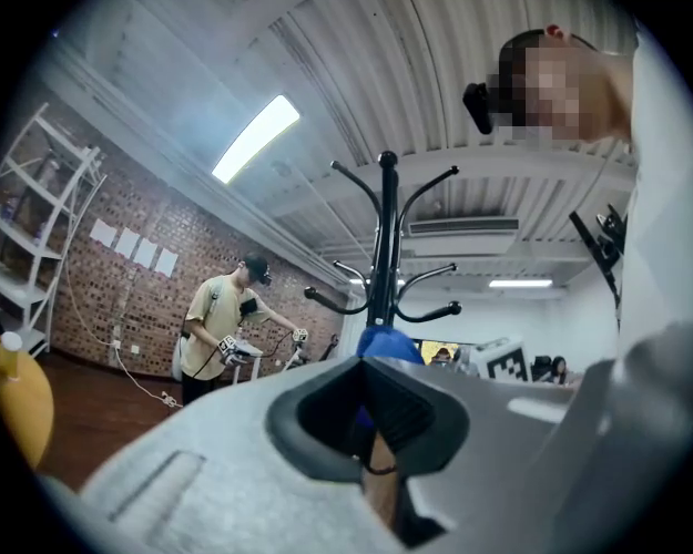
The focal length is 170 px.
[INFO] the cloth at (386, 344) depth: 0.6 ft.
[INFO] depth reading for the spot at (241, 188): 7.0 ft.
[INFO] distance between the spot at (449, 258) and the spot at (475, 139): 5.7 ft.
[INFO] pixel of the pole: (384, 259)
